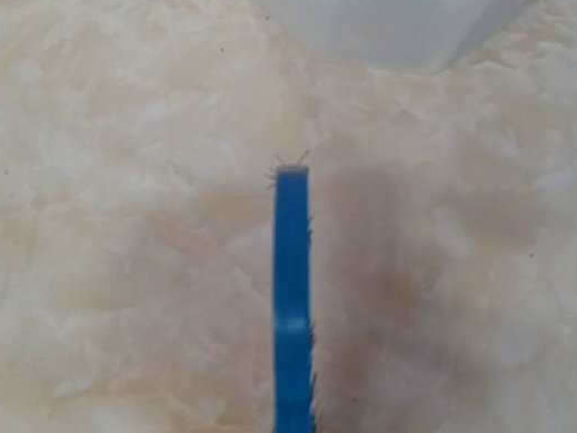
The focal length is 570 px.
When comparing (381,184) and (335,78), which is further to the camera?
(335,78)

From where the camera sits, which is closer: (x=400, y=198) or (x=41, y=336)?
(x=41, y=336)

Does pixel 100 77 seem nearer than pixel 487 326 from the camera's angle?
No

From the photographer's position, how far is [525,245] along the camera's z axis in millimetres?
250

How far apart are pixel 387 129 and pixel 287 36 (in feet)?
0.25

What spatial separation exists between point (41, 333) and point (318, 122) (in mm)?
158

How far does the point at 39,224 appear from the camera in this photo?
0.802 feet

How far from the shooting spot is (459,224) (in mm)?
253

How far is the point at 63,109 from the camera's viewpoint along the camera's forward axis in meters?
0.27

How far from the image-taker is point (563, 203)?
259mm

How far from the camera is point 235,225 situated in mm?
248

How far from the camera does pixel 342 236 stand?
0.25m

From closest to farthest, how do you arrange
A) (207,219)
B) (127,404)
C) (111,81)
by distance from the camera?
(127,404) → (207,219) → (111,81)

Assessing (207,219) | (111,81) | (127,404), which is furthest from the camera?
(111,81)

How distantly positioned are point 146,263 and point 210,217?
0.04m

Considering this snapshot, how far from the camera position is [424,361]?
228 mm

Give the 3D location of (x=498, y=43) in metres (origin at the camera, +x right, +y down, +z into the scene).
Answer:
(0.117, -0.096, 0.297)

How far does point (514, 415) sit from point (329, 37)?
19.0cm

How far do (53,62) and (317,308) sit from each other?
0.19m

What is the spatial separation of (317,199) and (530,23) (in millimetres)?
173

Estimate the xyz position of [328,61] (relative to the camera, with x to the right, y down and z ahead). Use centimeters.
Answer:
(2.1, -8.0, 28.6)

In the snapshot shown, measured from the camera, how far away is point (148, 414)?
214 millimetres

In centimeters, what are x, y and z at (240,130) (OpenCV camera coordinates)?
(-2.3, -4.1, 26.8)
